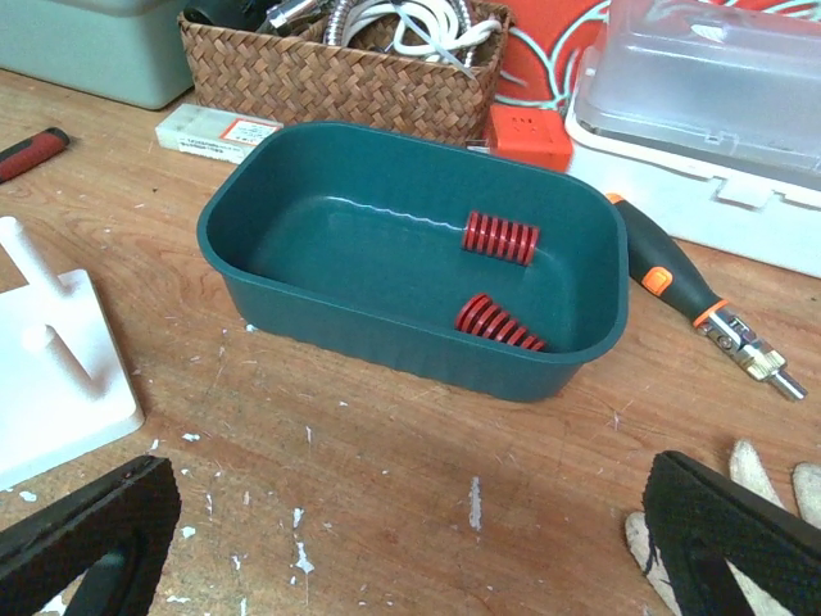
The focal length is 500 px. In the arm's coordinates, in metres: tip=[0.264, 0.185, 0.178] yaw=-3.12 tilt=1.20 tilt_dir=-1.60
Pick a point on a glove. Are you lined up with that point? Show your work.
Glove: at (748, 467)
Going straight down, the gripper lands: below the image
Offset right in the image ≈ 0.203 m
Offset up in the image ≈ 0.077 m
Image right, in the arm's axes = (cos(yaw), sin(yaw)) = (cos(-3.12), sin(-3.12)) = (-1.000, -0.022)
Image up, in the arm's axes = (-sin(yaw), cos(yaw)) = (0.022, -1.000)
Move = offset right · image right + offset up · image up = 0.203 · (-1.000, -0.022) + 0.077 · (0.022, -1.000) = (-0.201, -0.081) m
New position = tip + move = (0.264, 0.185) + (-0.201, -0.081) = (0.063, 0.104) m
Distance to move = √((-0.201)² + (-0.081)²) = 0.217 m
Lined up (within 0.02 m)? 0.217 ≥ 0.02, so no
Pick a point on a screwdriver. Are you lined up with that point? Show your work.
Screwdriver: at (667, 276)
Going straight down, the gripper lands: below the image
Offset right in the image ≈ 0.193 m
Offset up in the image ≈ 0.208 m
Image right, in the arm's axes = (cos(yaw), sin(yaw)) = (cos(-3.12), sin(-3.12)) = (-1.000, -0.022)
Image up, in the arm's axes = (-sin(yaw), cos(yaw)) = (0.022, -1.000)
Move = offset right · image right + offset up · image up = 0.193 · (-1.000, -0.022) + 0.208 · (0.022, -1.000) = (-0.188, -0.212) m
New position = tip + move = (0.264, 0.185) + (-0.188, -0.212) = (0.076, -0.027) m
Distance to move = √((-0.188)² + (-0.212)²) = 0.283 m
Lined up (within 0.02 m)? 0.283 ≥ 0.02, so no
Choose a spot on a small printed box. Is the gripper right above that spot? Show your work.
Small printed box: at (218, 128)
Going straight down, the gripper lands: below the image
Offset right in the image ≈ -0.152 m
Offset up in the image ≈ 0.353 m
Image right, in the arm's axes = (cos(yaw), sin(yaw)) = (cos(-3.12), sin(-3.12)) = (-1.000, -0.022)
Image up, in the arm's axes = (-sin(yaw), cos(yaw)) = (0.022, -1.000)
Move = offset right · image right + offset up · image up = -0.152 · (-1.000, -0.022) + 0.353 · (0.022, -1.000) = (0.160, -0.350) m
New position = tip + move = (0.264, 0.185) + (0.160, -0.350) = (0.424, -0.165) m
Distance to move = √(0.160² + (-0.350)²) = 0.385 m
Lined up (within 0.02 m)? 0.385 ≥ 0.02, so no
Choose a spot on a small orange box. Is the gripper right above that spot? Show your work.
Small orange box: at (529, 135)
Going straight down, the gripper lands: below the image
Offset right in the image ≈ 0.100 m
Offset up in the image ≈ 0.314 m
Image right, in the arm's axes = (cos(yaw), sin(yaw)) = (cos(-3.12), sin(-3.12)) = (-1.000, -0.022)
Image up, in the arm's axes = (-sin(yaw), cos(yaw)) = (0.022, -1.000)
Move = offset right · image right + offset up · image up = 0.100 · (-1.000, -0.022) + 0.314 · (0.022, -1.000) = (-0.093, -0.316) m
New position = tip + move = (0.264, 0.185) + (-0.093, -0.316) = (0.171, -0.131) m
Distance to move = √((-0.093)² + (-0.316)²) = 0.329 m
Lined up (within 0.02 m)? 0.329 ≥ 0.02, so no
